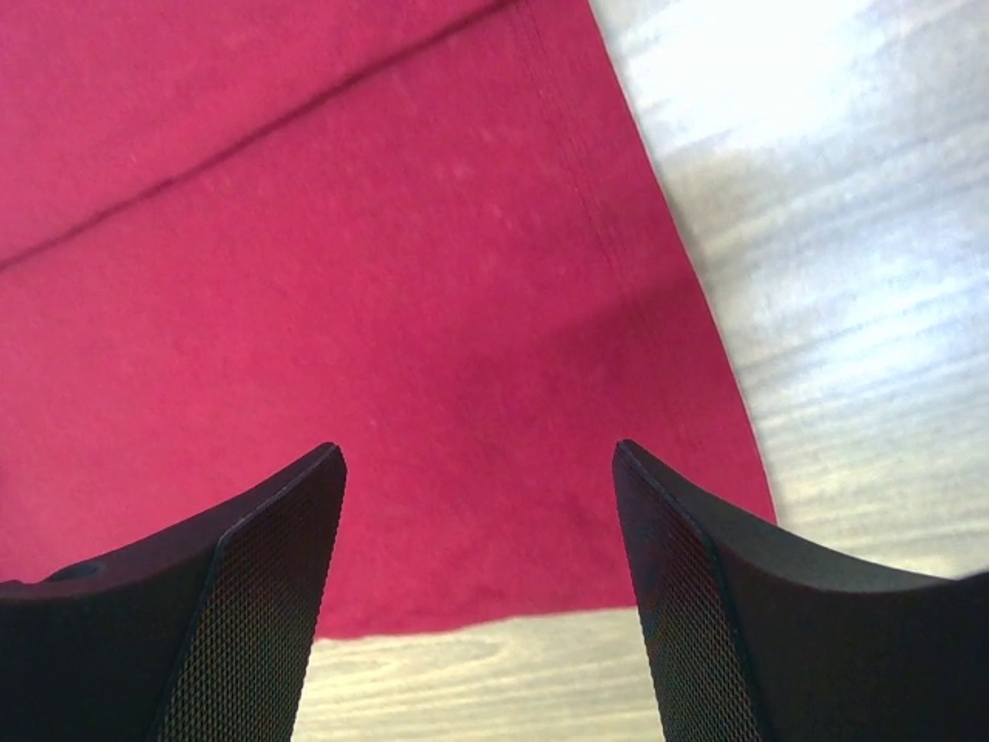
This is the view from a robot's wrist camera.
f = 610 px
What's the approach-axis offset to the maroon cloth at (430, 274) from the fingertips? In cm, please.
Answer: 9 cm
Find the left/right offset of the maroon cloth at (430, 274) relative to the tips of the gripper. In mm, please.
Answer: 19 mm to the left
